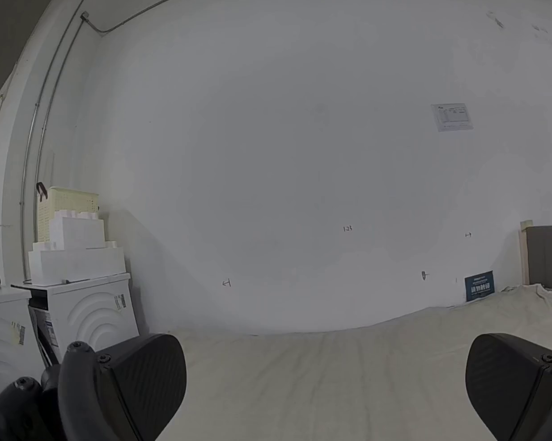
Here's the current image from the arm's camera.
Point x=234, y=197 sits 1.292 metres from the camera.
distance from point x=234, y=197 to point x=159, y=200 is roughly 0.496 metres
As far as I can tell, point x=326, y=280 is 1.152 metres from the camera.
Point x=375, y=44 lies at roughly 1.151 metres from the camera.
